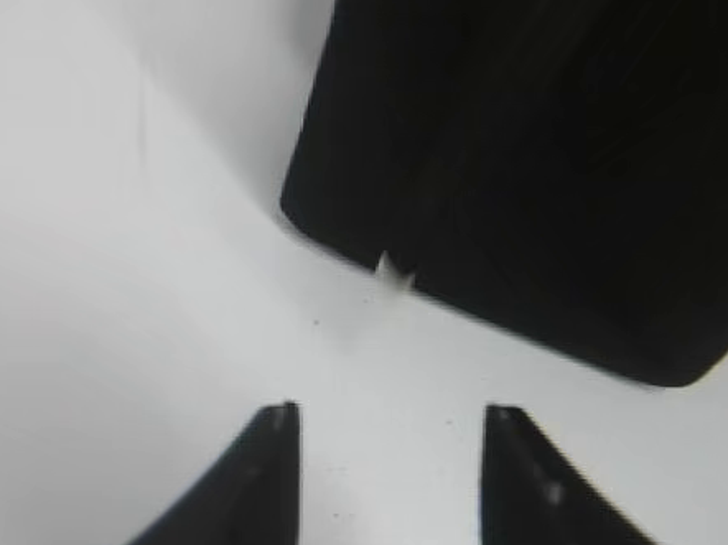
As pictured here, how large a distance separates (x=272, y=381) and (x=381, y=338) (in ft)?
0.11

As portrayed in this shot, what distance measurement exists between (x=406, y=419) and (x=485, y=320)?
3.9cm

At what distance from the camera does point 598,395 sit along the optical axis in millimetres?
237

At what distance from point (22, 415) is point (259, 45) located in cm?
13.8

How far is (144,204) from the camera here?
0.25 m

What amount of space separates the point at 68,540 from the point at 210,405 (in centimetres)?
4.9

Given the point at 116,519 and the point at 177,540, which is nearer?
the point at 177,540

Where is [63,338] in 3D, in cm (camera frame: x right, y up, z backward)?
(-8.6, -1.9, -23.5)

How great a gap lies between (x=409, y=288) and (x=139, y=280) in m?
0.08

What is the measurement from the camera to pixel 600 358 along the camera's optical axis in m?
0.24

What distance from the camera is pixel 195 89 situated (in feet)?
0.87

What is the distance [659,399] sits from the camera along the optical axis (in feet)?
0.78

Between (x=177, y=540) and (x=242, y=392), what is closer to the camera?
(x=177, y=540)

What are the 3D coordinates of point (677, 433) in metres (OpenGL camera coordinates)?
(0.091, -0.047, -0.235)

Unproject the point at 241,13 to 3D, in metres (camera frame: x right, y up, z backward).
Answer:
(-0.042, 0.089, -0.277)

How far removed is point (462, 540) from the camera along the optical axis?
0.733 feet

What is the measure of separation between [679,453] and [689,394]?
18 millimetres

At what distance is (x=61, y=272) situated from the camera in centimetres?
24.0

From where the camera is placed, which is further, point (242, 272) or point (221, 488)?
point (242, 272)

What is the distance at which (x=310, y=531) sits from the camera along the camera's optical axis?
0.739 feet

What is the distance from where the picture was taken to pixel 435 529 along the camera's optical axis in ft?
0.73
